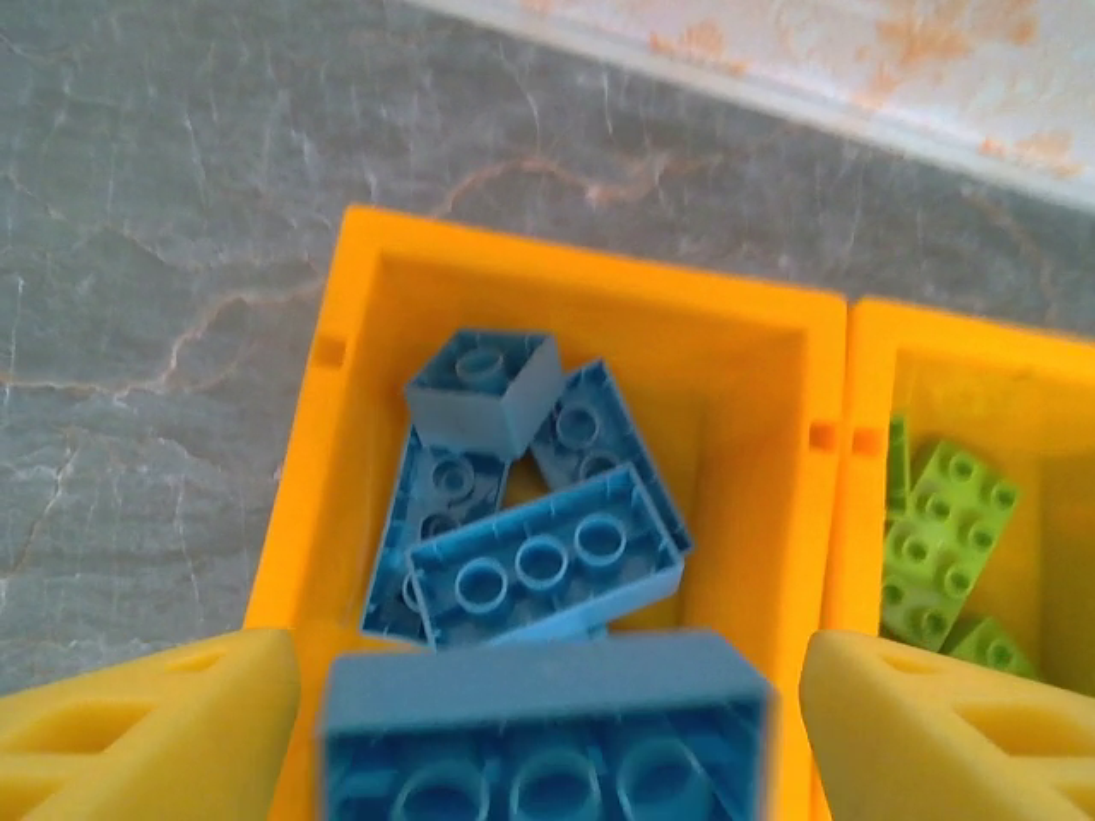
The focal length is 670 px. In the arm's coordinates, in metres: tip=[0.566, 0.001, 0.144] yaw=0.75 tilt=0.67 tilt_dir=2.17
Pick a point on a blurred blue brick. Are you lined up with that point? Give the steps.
Blurred blue brick: at (546, 727)
Where the gripper would land, going straight down: (547, 661)
Gap right in the picture ≈ -0.001 m
Gap up in the picture ≈ -0.004 m
Picture right, in the arm's axes = (cos(yaw), sin(yaw)) = (cos(0.75), sin(0.75)) = (0.732, 0.682)
Picture up, in the arm's axes = (-sin(yaw), cos(yaw)) = (-0.682, 0.732)
Move = gap right * picture right + gap up * picture up = -0.001 * (0.732, 0.682) + (-0.004) * (-0.682, 0.732) = (0.002, -0.004) m
Target = tip + move = (0.566, 0.001) + (0.002, -0.004) = (0.568, -0.003) m
Distance to move = sqrt(0.002^2 + (-0.004)^2) = 0.004 m
Lined up (within 0.02 m)? 0.004 < 0.02, so yes
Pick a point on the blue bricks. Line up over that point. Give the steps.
Blue bricks: at (515, 513)
Where the gripper would land, going straight down: (547, 661)
Gap right in the picture ≈ 0.001 m
Gap up in the picture ≈ 0.025 m
Picture right, in the arm's axes = (cos(yaw), sin(yaw)) = (cos(0.75), sin(0.75)) = (0.732, 0.682)
Picture up, in the arm's axes = (-sin(yaw), cos(yaw)) = (-0.682, 0.732)
Move = gap right * picture right + gap up * picture up = 0.001 * (0.732, 0.682) + 0.025 * (-0.682, 0.732) = (-0.016, 0.019) m
Target = tip + move = (0.566, 0.001) + (-0.016, 0.019) = (0.550, 0.020) m
Distance to move = sqrt((-0.016)^2 + 0.019^2) = 0.025 m
Lined up to begin with (within 0.02 m)? 0.025 >= 0.02, so no
